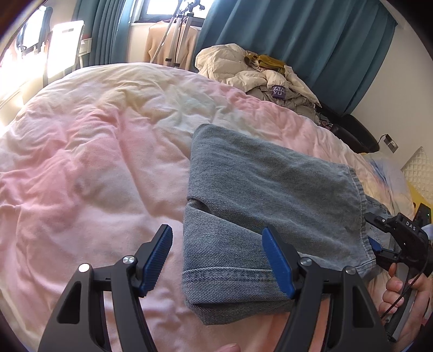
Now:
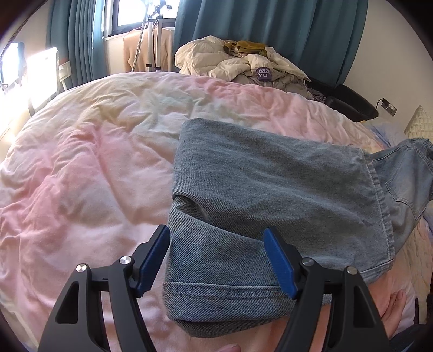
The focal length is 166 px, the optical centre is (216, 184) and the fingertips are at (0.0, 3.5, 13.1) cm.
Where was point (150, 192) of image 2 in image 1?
[173, 187]
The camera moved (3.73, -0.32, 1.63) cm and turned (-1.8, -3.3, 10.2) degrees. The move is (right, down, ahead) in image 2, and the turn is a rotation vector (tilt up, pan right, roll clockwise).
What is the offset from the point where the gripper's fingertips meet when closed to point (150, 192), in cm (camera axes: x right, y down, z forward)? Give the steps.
In image 1: (173, 187)
Lens distortion: too large to triangulate
Estimated depth ~ 18.2 cm
Right of the camera ~ -7.6 cm
Down from the camera ~ 0.9 cm
From the fingertips = (right, down, depth) - fingertips = (-7.6, 0.9, 18.2) - (0.0, 3.5, 13.1) = (-7.6, -2.6, 5.1) cm
Would closing now pinch that exact spot? no
